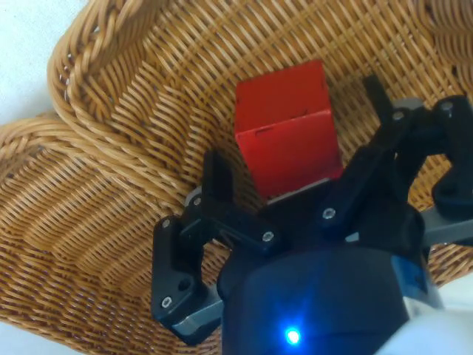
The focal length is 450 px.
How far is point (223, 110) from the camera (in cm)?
27.9
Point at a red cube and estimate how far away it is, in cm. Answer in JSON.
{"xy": [284, 129], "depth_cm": 22.4}
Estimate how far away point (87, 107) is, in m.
0.22
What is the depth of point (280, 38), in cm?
24.7
